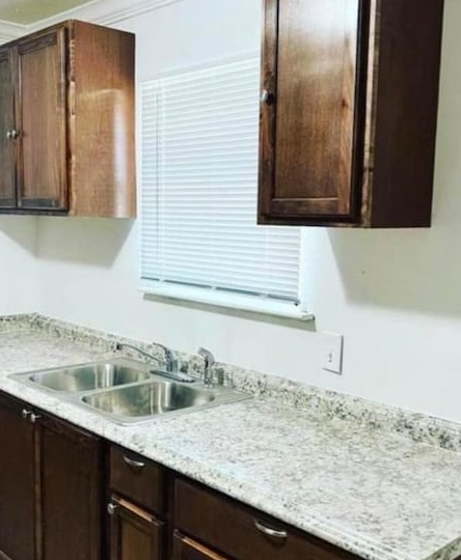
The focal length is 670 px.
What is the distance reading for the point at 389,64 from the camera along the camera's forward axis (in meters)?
1.68

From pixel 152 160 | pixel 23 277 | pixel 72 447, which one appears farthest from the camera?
pixel 23 277

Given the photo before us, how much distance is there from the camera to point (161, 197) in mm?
2801

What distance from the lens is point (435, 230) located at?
186 cm

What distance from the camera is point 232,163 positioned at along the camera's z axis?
2.47 metres

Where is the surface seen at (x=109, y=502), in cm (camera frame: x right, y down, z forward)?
(-37, 68, 202)

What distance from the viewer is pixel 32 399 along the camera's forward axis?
2289mm

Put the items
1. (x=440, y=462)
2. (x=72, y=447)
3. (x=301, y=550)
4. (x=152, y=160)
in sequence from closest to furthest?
(x=301, y=550), (x=440, y=462), (x=72, y=447), (x=152, y=160)

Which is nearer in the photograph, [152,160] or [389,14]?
[389,14]

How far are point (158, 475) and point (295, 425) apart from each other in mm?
461

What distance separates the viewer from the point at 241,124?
7.91ft

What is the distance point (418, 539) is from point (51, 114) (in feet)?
7.16

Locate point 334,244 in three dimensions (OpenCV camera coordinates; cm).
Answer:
(33, -11, 214)

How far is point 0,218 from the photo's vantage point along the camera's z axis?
137 inches

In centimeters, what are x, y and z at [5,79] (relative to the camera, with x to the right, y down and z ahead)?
(-102, -91, 304)

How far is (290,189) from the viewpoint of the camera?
1.84 meters

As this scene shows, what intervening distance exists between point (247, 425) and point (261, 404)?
0.82 feet

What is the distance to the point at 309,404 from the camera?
2.19 meters

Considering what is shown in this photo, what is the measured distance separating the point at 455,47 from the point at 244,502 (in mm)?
1293

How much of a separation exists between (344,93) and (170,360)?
1.36 meters

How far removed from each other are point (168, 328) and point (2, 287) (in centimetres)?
121

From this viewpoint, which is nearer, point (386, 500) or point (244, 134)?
point (386, 500)

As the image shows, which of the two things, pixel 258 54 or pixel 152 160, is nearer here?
pixel 258 54
